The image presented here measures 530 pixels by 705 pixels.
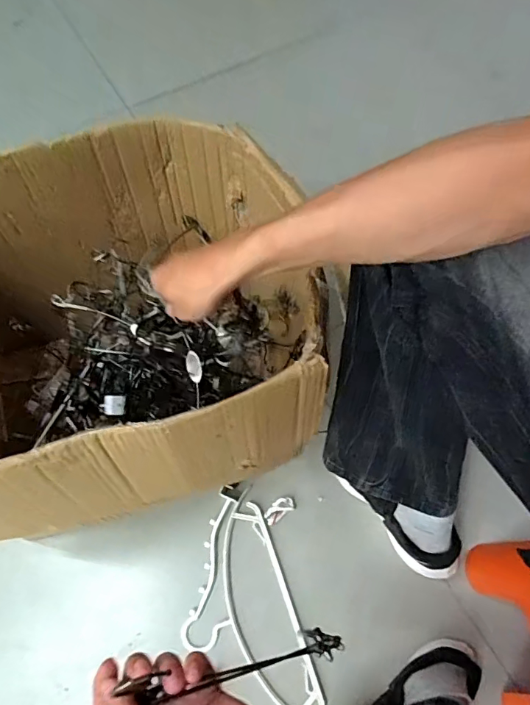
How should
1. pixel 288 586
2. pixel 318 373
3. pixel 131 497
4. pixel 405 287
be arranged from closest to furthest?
1. pixel 405 287
2. pixel 318 373
3. pixel 131 497
4. pixel 288 586

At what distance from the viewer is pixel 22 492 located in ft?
1.57

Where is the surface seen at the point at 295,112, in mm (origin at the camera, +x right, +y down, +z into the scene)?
(95, -708, 1580)

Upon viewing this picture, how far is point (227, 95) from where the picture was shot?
151.8 cm

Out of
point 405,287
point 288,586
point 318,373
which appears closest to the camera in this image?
point 405,287

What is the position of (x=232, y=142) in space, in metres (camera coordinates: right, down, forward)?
(-0.043, -0.268, 0.679)

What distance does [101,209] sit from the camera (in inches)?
30.53

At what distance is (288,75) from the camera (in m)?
1.50

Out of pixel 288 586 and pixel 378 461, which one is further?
pixel 288 586

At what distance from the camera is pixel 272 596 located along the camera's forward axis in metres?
0.69

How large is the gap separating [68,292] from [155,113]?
894mm

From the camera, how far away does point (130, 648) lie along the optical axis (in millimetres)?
652

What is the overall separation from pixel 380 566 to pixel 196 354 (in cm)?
46.9

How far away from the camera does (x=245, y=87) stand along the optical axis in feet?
4.93

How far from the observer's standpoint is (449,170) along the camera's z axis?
0.36m

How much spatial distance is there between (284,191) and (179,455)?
355mm

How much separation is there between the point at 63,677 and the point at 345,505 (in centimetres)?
51.7

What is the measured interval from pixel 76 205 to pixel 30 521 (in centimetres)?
46.9

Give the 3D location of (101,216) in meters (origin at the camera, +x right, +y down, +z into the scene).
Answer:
(-0.258, -0.203, 0.786)

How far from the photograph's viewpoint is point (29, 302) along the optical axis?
33.24 inches

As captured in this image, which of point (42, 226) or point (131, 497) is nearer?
point (131, 497)

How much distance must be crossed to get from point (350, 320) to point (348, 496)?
14.62 inches

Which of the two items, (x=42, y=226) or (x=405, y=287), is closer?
(x=405, y=287)
